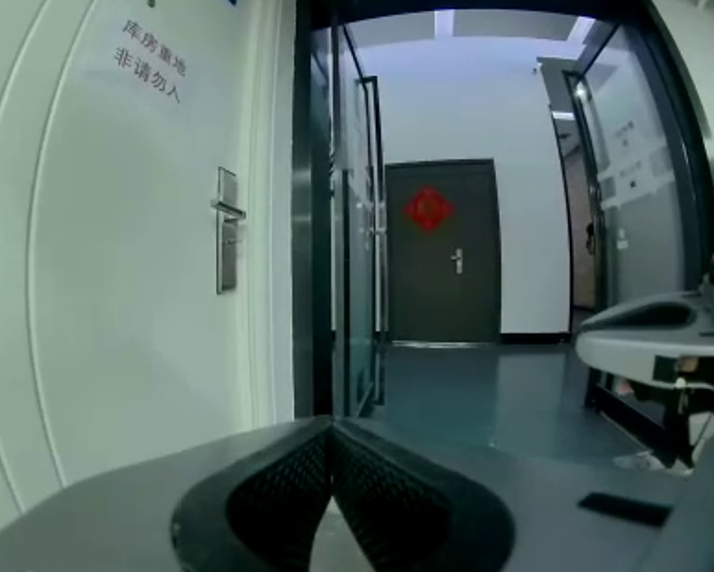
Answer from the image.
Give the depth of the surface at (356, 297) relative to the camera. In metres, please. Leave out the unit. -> 1.295
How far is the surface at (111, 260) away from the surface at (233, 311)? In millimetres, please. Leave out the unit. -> 378
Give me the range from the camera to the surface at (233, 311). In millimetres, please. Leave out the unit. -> 719
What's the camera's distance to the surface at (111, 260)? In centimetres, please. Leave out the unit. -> 36.6
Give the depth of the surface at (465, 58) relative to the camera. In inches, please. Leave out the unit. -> 124.1
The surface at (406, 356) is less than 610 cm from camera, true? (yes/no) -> yes
